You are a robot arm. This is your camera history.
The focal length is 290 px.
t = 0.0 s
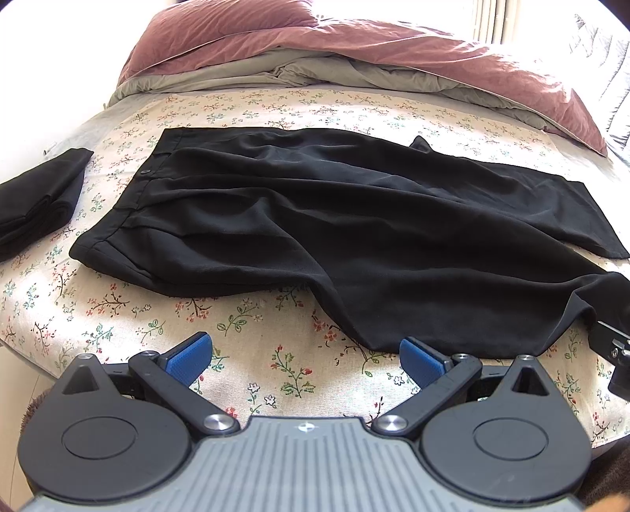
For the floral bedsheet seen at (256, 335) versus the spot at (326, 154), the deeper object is the spot at (326, 154).
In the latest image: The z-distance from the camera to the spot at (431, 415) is 6 cm.
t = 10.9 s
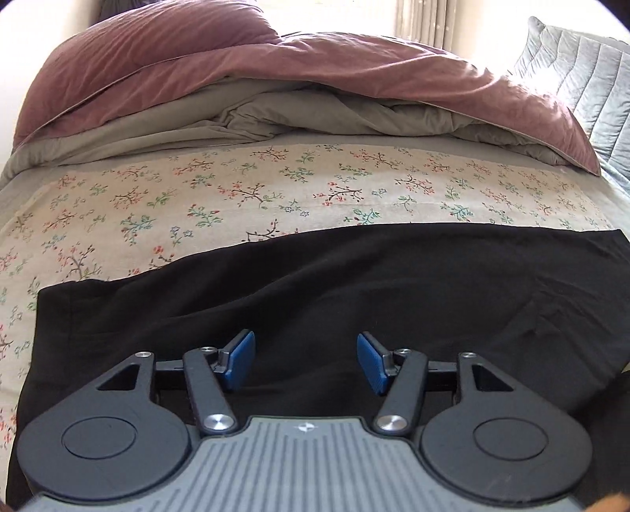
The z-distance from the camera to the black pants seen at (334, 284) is 23 cm.
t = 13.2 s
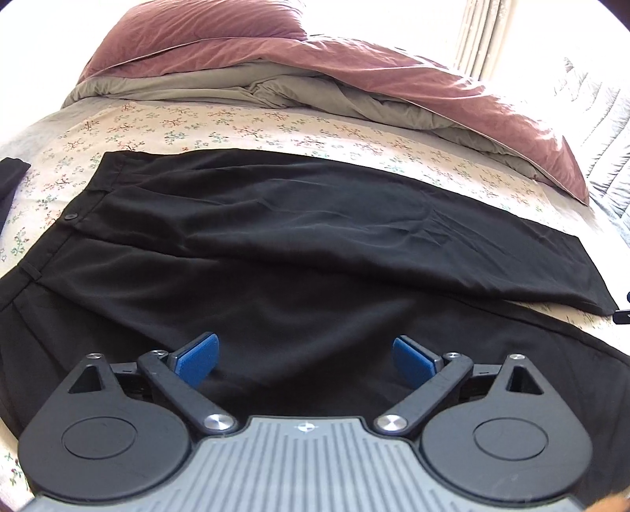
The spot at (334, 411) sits 18 cm from the camera.
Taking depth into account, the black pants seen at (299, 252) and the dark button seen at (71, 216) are 28 cm apart.
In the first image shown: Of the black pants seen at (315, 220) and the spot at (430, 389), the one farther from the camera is the black pants seen at (315, 220).
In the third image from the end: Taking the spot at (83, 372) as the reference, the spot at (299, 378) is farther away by 16 cm.
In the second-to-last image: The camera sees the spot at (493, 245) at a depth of 28 cm.
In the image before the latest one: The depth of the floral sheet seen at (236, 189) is 34 cm.
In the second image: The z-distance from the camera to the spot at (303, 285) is 22 cm.
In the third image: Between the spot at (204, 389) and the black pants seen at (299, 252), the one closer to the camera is the spot at (204, 389).
